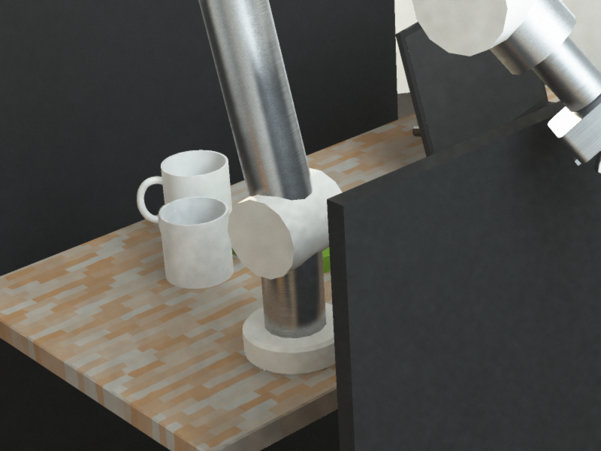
Input: Estimate how far from the lens the mug near [196, 243] is. Measure in meters. A rough figure will do.
Output: 1.8
Input: Can you estimate how far pixel [234, 190] is from the mug near [196, 243]? Measure in meters. A rough figure will do.
Output: 0.3
Input: Pixel [457, 68] — depth? Measure in meters. A rough figure will do.
Output: 2.1
Input: Please report the distance between the lens and pixel [234, 190]. Measure in meters. A rough figure will do.
Output: 2.1
Input: Does pixel [413, 122] fall at a range of less than 3.2 m from the camera?
Output: Yep
Input: What depth does the camera see pixel [283, 199] at? Measure in meters. A rough figure will do.
Output: 1.6
Input: closer to camera: pixel [345, 46] or pixel [99, 282]?
Output: pixel [99, 282]
Input: Tell me how far into the scene pixel [179, 237] sits, measured from the camera. Measure in meters. A rough figure will do.
Output: 1.8
